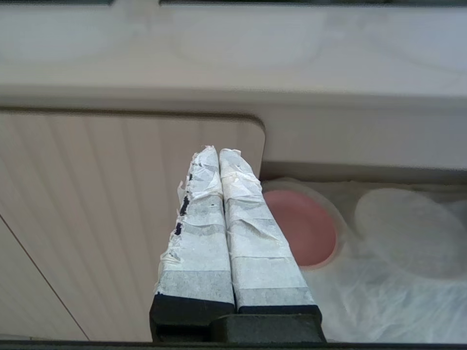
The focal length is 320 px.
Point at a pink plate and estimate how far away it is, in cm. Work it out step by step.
Pixel: (304, 220)
Edges: (288, 190), (326, 263)
Size in the image = √((326 − 288)² + (263 − 190)²) = 82 px
Actual size ≈ 18.8 cm
Distance = focal length × actual size ÷ size in the image = 320 × 18.8 ÷ 82 = 73.4 cm
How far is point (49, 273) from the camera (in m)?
0.654
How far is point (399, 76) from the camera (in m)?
0.336
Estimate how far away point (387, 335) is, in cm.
71.2
